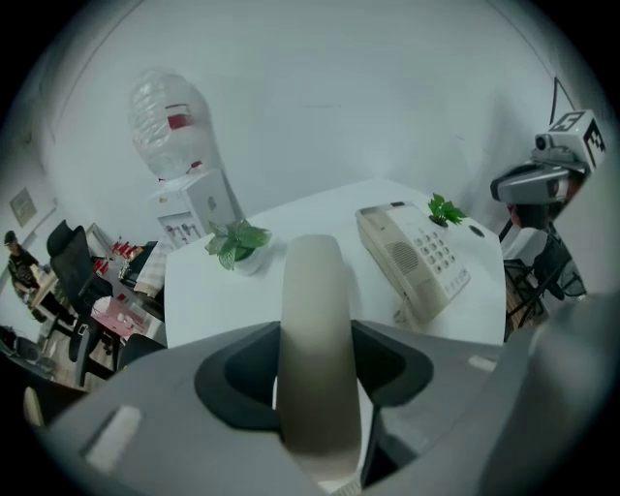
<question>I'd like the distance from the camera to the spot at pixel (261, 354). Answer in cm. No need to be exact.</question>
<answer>Close to 6 cm.</answer>
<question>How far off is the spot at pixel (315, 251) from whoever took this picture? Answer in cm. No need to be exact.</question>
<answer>About 12 cm.</answer>
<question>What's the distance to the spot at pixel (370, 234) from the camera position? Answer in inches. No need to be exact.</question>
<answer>Roughly 9 in.</answer>
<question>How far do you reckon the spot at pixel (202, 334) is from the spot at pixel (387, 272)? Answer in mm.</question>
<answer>That's roughly 297 mm.</answer>
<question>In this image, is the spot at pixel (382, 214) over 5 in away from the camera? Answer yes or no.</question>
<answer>yes</answer>
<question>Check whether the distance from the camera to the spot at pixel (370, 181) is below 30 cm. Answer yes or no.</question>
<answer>no</answer>
